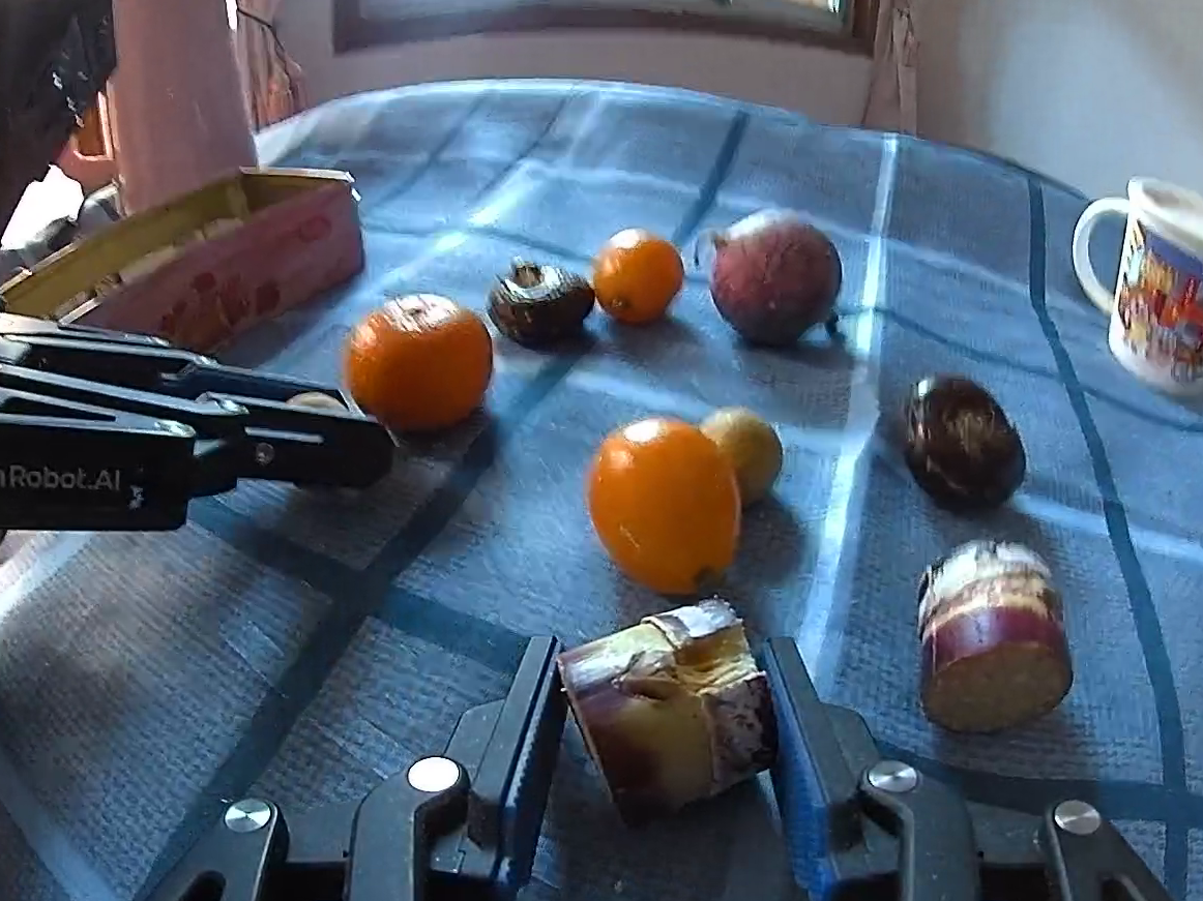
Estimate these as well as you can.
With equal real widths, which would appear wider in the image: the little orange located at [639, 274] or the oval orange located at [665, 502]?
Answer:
the oval orange
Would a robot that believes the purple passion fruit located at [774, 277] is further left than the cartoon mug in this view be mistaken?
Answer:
no
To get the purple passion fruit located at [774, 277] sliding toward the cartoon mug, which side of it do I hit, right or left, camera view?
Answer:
left
